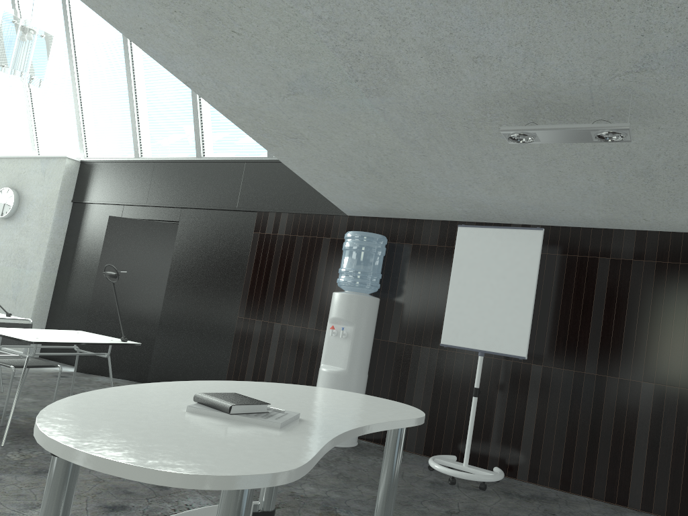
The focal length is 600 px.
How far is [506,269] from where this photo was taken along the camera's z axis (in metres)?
4.44

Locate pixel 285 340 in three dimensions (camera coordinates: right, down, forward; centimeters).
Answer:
(-56, 80, 574)

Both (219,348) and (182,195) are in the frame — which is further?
(182,195)

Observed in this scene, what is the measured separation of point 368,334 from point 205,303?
6.98 ft

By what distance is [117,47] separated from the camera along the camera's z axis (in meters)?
7.03

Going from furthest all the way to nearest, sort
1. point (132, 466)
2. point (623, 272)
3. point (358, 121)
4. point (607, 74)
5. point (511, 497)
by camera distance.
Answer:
point (623, 272) > point (511, 497) > point (358, 121) > point (607, 74) > point (132, 466)

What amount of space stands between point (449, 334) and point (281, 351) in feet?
6.06

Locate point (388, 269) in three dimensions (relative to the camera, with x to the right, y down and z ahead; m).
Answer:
(0.39, 0.10, 5.35)

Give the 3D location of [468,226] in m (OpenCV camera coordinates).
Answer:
(0.98, -0.25, 4.66)

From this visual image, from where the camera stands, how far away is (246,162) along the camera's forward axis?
6.35m

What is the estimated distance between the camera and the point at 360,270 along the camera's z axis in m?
4.98

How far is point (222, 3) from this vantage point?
282 cm

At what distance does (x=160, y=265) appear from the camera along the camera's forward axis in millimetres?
6722

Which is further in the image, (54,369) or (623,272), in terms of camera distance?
(54,369)

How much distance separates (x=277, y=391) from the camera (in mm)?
2439

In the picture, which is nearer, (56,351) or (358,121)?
(358,121)

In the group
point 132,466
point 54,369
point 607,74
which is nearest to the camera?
point 132,466

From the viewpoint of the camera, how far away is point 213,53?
327 centimetres

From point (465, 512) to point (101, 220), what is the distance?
558cm

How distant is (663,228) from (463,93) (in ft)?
7.06

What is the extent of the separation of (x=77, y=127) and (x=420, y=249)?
16.3ft

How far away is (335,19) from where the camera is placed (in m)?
2.75

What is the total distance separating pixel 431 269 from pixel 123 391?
352cm
